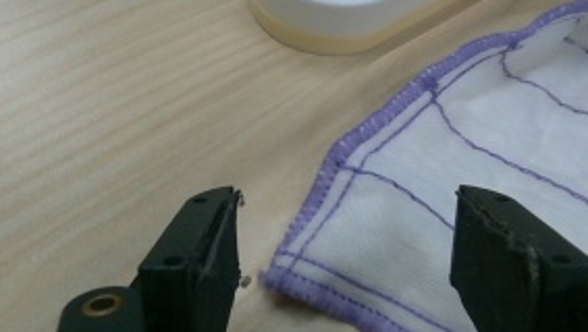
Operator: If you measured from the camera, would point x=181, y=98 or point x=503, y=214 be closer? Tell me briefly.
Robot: Of point x=181, y=98 and point x=503, y=214, the camera is closer to point x=503, y=214.
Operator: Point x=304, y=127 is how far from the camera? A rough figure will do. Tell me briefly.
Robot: The depth of point x=304, y=127 is 169 millimetres.
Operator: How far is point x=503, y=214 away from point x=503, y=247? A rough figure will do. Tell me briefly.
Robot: In the real scene, point x=503, y=214 and point x=503, y=247 are separated by 9 millimetres, point to point.
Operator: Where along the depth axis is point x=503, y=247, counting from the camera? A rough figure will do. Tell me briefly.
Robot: Along the camera's viewing axis, point x=503, y=247 is 78 millimetres out.
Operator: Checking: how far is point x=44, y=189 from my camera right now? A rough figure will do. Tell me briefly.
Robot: Looking through the camera, point x=44, y=189 is about 147 millimetres away.
